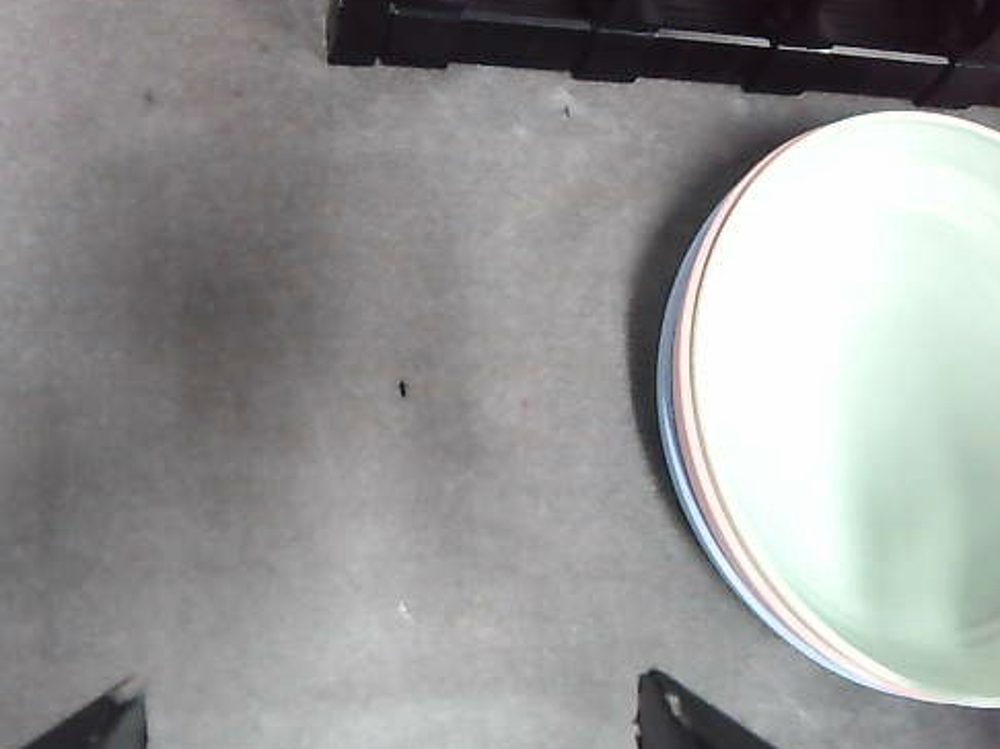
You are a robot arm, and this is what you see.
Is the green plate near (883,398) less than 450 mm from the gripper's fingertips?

yes

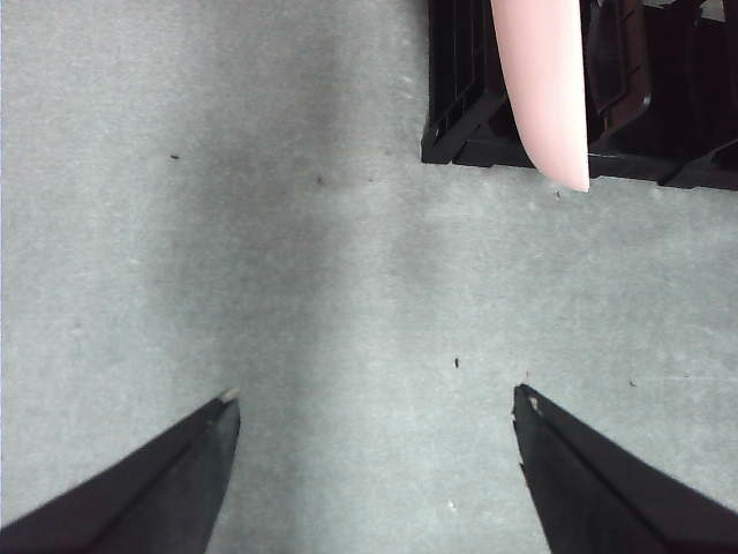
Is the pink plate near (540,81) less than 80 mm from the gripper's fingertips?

no

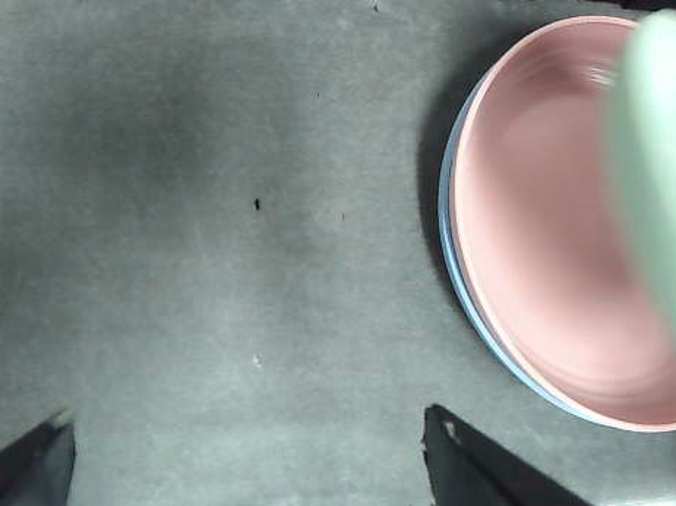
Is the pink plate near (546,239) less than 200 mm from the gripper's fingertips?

no

